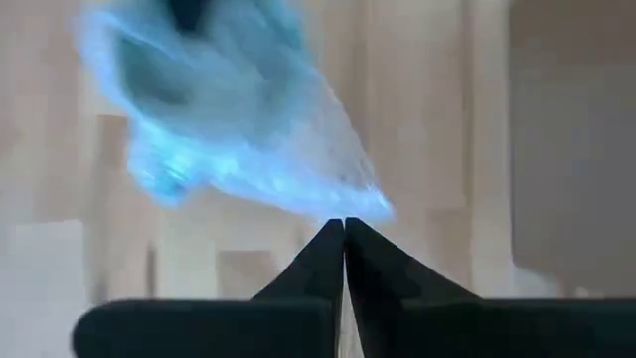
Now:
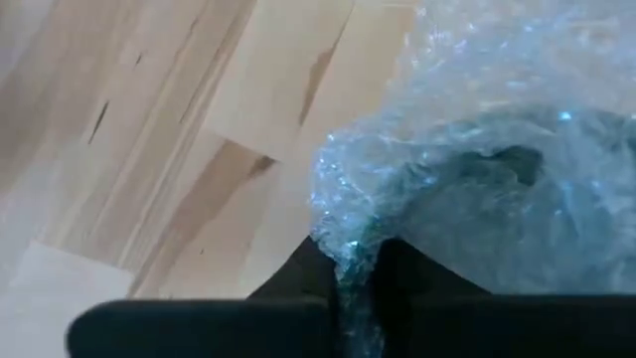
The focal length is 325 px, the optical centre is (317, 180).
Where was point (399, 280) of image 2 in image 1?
on the gripper
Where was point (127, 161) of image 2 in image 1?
[48, 162]
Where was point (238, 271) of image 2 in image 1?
[150, 200]
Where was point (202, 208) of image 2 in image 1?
[108, 172]
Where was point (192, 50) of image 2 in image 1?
[54, 80]
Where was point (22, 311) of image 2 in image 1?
[30, 271]
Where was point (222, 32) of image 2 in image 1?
[67, 61]
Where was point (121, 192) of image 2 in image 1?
[54, 182]
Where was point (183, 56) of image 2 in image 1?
[50, 86]
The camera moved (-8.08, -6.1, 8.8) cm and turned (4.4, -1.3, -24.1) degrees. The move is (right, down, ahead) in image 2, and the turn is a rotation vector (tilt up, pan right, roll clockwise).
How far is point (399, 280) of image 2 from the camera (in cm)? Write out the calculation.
Match in image 1: it moves with the camera, so can't triangulate
Depth ≈ 6.5 cm
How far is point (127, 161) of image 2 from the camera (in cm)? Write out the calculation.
Match in image 1: (48, 162)
Lens distortion: small
Corrected for the turn = (48, 162) rotated by (-4.4, 1.3, 24.1) degrees = (88, 83)
Disparity in y = 83 − 161 = -78 px
Pixels from centre = 83 − 180 = -97 px
Depth = (focal length × move down − pixels from centre × move ahead) / disparity = (325 × (-6.1) − (-97) × 8.8) / (-78) = (-1982.5 − (-853.6)) / (-78) = -1128.9 / (-78) = 14.5 cm
